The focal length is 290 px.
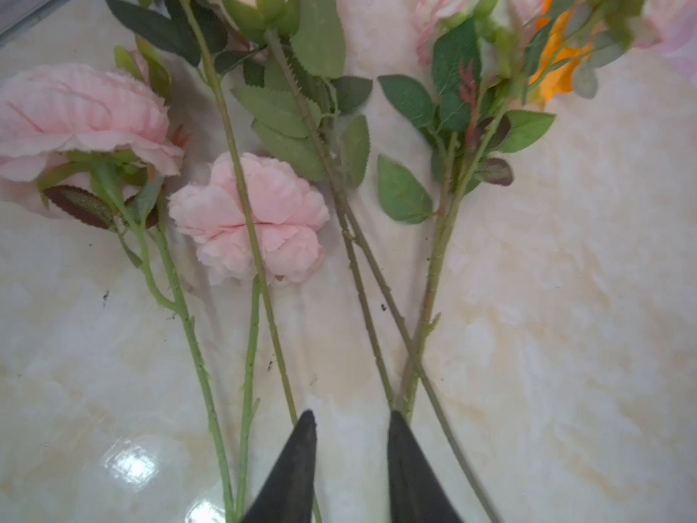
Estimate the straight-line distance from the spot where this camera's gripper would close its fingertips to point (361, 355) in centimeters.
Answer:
8.5

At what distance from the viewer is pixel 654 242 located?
0.24 m

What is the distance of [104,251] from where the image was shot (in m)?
0.16

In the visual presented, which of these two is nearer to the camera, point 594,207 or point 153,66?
point 153,66

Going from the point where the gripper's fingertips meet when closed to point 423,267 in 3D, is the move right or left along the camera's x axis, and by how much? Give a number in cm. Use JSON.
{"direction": "right", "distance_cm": 5.1}

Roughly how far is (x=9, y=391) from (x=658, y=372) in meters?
0.41

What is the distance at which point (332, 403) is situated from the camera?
0.17 m

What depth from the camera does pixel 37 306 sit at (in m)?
0.15

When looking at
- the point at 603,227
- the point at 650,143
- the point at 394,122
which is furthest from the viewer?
the point at 650,143

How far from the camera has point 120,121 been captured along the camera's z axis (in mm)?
125

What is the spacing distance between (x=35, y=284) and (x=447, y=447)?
0.24 m

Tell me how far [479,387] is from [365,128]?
175 millimetres

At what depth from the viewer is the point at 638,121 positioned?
0.851 feet

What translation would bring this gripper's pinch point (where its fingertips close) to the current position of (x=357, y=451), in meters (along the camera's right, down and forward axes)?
(0.006, 0.052, 0.075)

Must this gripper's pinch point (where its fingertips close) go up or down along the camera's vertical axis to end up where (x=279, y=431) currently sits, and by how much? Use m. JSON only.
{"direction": "down", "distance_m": 0.038}

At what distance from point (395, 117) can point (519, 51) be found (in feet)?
0.27

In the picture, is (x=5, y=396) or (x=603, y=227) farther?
(x=603, y=227)

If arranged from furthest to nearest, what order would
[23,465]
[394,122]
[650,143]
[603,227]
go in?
1. [650,143]
2. [603,227]
3. [394,122]
4. [23,465]

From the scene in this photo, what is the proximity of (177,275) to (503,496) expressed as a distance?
0.764ft

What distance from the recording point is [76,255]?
0.16 m

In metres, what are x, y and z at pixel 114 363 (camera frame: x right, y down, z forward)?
(-0.123, 0.050, 0.154)

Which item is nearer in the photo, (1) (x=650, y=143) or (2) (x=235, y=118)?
(2) (x=235, y=118)

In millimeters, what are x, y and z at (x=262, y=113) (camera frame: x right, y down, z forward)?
(-45, -72, 153)

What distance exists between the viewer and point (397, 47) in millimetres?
220

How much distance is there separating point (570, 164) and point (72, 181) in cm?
32.4

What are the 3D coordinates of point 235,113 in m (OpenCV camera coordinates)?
(-0.073, -0.089, 0.188)

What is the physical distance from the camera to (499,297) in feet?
0.67
